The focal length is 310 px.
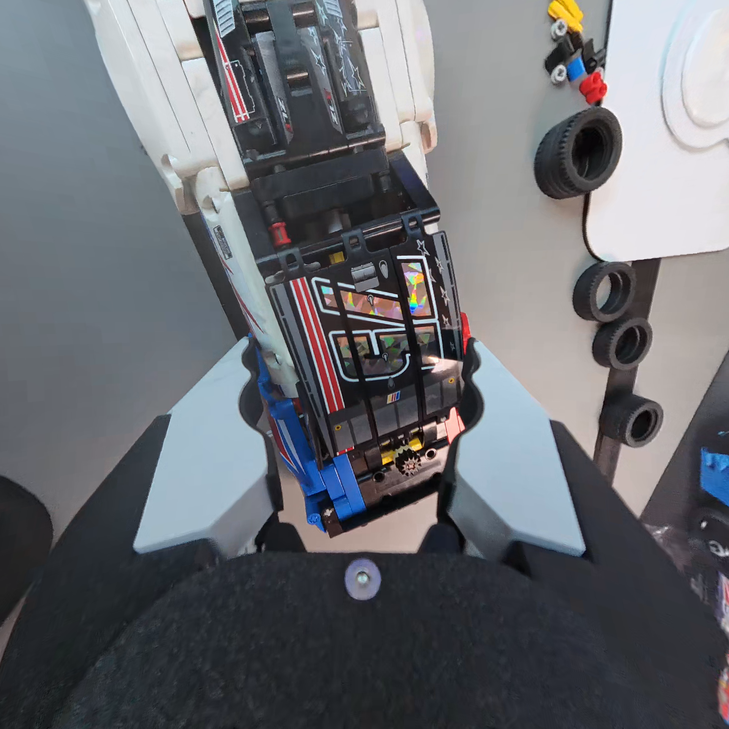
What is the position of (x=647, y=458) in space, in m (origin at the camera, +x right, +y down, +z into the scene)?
(0.280, 0.093, 0.303)

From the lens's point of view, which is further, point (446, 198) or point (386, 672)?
point (446, 198)

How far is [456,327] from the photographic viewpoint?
0.129 metres

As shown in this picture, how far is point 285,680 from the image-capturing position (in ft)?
0.130

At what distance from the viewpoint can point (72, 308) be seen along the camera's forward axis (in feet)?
0.494

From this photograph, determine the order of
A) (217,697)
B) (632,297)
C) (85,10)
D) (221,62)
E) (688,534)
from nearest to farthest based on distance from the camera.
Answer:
1. (217,697)
2. (221,62)
3. (85,10)
4. (632,297)
5. (688,534)

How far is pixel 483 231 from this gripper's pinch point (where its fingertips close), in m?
0.112

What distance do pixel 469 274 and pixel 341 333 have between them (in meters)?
0.124

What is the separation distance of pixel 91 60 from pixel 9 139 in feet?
0.158

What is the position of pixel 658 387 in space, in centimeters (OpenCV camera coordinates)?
(26.7, 2.1, 27.8)

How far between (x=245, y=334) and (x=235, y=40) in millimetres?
119

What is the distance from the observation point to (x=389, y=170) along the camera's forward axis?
0.125m

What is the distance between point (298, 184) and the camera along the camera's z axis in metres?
0.115

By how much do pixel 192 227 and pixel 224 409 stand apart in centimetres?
11.5

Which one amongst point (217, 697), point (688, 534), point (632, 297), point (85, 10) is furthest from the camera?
point (688, 534)

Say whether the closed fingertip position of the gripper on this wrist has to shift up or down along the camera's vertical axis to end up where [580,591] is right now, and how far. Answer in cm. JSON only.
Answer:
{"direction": "down", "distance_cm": 5.3}

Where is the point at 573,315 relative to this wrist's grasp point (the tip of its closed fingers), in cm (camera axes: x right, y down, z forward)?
(15.8, -2.3, 7.9)

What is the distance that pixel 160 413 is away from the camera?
17.5cm

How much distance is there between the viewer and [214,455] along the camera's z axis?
0.245ft

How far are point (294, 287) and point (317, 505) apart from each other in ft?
0.367

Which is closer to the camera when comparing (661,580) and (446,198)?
(661,580)

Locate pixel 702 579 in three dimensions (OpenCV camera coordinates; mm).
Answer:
(301, 192, 272)

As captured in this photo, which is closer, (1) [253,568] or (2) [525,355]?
(1) [253,568]

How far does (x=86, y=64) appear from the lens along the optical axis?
0.129 m

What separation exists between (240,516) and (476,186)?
0.208 m

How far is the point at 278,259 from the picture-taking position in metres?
0.109

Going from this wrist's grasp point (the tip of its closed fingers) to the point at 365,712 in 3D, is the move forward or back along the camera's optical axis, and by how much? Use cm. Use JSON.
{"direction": "back", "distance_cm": 11.5}
